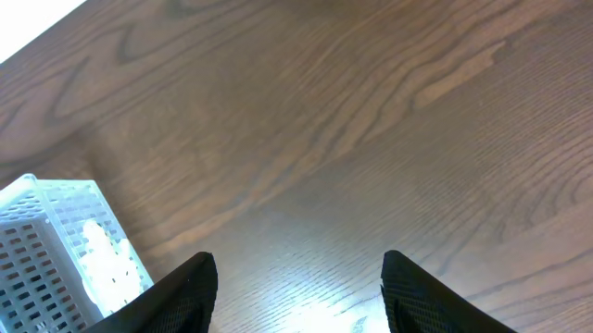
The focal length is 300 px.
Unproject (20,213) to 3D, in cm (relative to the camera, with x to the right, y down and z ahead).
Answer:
(-33.9, 6.0, 37.0)

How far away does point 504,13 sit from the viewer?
0.332 m

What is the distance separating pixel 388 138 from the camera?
352 millimetres

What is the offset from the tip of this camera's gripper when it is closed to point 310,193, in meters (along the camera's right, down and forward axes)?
(0.021, 0.000, 0.270)

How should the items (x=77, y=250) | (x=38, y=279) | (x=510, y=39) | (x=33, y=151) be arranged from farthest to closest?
(x=33, y=151)
(x=38, y=279)
(x=510, y=39)
(x=77, y=250)

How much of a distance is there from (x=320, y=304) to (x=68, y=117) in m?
0.413

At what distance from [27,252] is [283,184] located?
337 millimetres

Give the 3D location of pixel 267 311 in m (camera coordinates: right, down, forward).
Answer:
(-0.033, 0.184, 0.375)

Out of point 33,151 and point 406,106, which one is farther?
point 33,151

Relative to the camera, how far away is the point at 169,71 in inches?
15.08

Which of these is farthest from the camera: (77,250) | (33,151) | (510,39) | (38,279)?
(33,151)

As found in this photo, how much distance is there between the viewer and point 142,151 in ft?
1.282

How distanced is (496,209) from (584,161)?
0.104 meters

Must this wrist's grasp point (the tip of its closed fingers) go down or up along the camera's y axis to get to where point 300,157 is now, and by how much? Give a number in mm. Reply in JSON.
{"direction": "up", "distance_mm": 44}

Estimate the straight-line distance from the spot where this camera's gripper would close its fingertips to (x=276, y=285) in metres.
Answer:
0.302

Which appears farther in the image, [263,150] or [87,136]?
[87,136]

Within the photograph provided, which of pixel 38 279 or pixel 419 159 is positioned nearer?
pixel 419 159

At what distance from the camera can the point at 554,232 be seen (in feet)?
1.088

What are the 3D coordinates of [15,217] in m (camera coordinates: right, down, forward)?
(-0.347, 0.066, 0.371)

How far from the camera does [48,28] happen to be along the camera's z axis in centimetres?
40.2

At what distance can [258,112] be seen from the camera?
1.214 ft

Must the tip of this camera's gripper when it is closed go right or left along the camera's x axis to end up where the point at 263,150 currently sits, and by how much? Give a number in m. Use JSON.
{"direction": "left", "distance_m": 0.037}

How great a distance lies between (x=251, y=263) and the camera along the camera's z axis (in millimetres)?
376

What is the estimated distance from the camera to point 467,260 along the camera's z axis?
1.129 feet

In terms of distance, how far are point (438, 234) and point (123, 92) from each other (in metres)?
0.431

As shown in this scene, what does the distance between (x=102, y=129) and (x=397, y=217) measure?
0.395m

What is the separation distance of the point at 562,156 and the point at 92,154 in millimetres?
572
